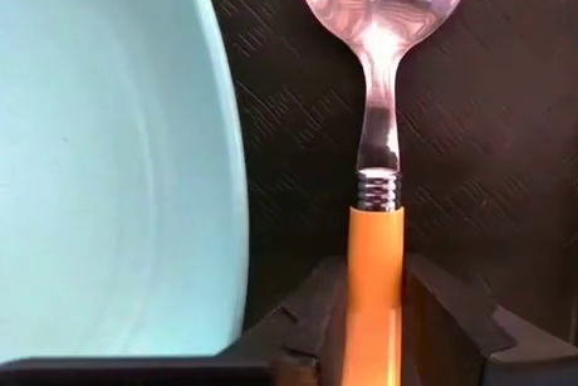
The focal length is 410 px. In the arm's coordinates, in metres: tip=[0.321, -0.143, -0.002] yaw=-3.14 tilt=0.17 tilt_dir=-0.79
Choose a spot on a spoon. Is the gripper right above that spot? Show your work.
Spoon: pixel (375, 213)
Where the gripper would land: (378, 271)
Gap right in the image: about -0.001 m
Gap up in the image: about 0.018 m
Image right, in the arm's axes = (cos(yaw), sin(yaw)) = (cos(-3.14), sin(-3.14)) = (-1.000, -0.002)
Image up, in the arm's axes = (-sin(yaw), cos(yaw)) = (0.002, -1.000)
Move = gap right * image right + gap up * image up = -0.001 * (-1.000, -0.002) + 0.018 * (0.002, -1.000) = (0.001, -0.018) m
Target = tip + move = (0.321, -0.143) + (0.001, -0.018) = (0.322, -0.161) m
Length of the move = sqrt(0.001^2 + (-0.018)^2) = 0.018 m
Lined up (within 0.02 m)? 0.018 < 0.02, so yes
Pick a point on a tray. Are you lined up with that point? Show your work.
Tray: pixel (496, 162)
Where the gripper would land: (378, 271)
Gap right in the image: about 0.030 m
Gap up in the image: about 0.028 m
Image right, in the arm's axes = (cos(yaw), sin(yaw)) = (cos(-3.14), sin(-3.14)) = (-1.000, -0.002)
Image up, in the arm's axes = (-sin(yaw), cos(yaw)) = (0.002, -1.000)
Move = gap right * image right + gap up * image up = 0.030 * (-1.000, -0.002) + 0.028 * (0.002, -1.000) = (-0.030, -0.028) m
Target = tip + move = (0.321, -0.143) + (-0.030, -0.028) = (0.291, -0.171) m
Length of the move = sqrt((-0.030)^2 + (-0.028)^2) = 0.041 m
Lined up (within 0.02 m)? 0.041 >= 0.02, so no
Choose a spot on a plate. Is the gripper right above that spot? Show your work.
Plate: pixel (79, 162)
Where the gripper would land: (378, 271)
Gap right in the image: about -0.078 m
Gap up in the image: about 0.028 m
Image right, in the arm's axes = (cos(yaw), sin(yaw)) = (cos(-3.14), sin(-3.14)) = (-1.000, -0.002)
Image up, in the arm's axes = (-sin(yaw), cos(yaw)) = (0.002, -1.000)
Move = gap right * image right + gap up * image up = -0.078 * (-1.000, -0.002) + 0.028 * (0.002, -1.000) = (0.078, -0.028) m
Target = tip + move = (0.321, -0.143) + (0.078, -0.028) = (0.399, -0.171) m
Length of the move = sqrt(0.078^2 + (-0.028)^2) = 0.083 m
Lined up (within 0.02 m)? 0.083 >= 0.02, so no
